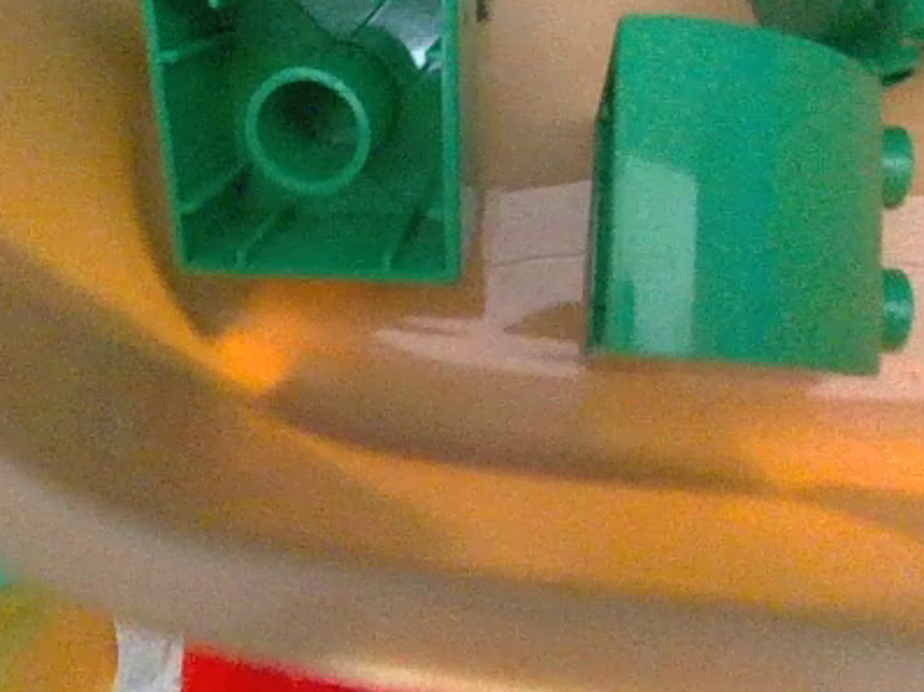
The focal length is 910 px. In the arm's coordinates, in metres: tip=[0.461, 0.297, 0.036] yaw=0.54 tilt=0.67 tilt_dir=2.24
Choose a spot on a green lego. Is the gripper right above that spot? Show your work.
Green lego: at (744, 182)
Spot straight below the gripper: (427, 616)
Offset right in the picture ~ 0.030 m
Offset up in the picture ~ 0.040 m
Picture right, in the arm's axes = (cos(yaw), sin(yaw)) = (cos(0.54), sin(0.54)) = (0.858, 0.514)
Picture up, in the arm's axes = (-sin(yaw), cos(yaw)) = (-0.514, 0.858)
Move = offset right * picture right + offset up * picture up = 0.030 * (0.858, 0.514) + 0.040 * (-0.514, 0.858) = (0.005, 0.050) m
Goal = tip + move = (0.461, 0.297) + (0.005, 0.050) = (0.466, 0.347) m
Distance to move = sqrt(0.005**2 + 0.050**2) = 0.050 m
Lined up (within 0.02 m)? 0.050 >= 0.02, so no
